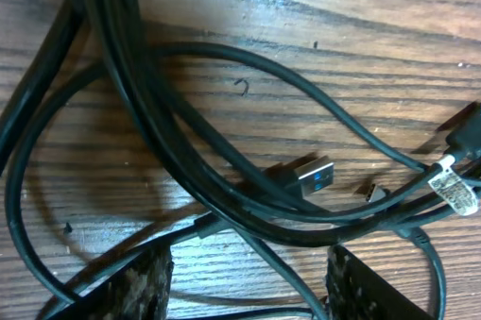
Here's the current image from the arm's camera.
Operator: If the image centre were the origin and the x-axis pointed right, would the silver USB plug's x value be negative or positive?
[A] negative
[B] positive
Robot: B
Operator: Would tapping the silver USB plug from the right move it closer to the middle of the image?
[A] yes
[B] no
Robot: A
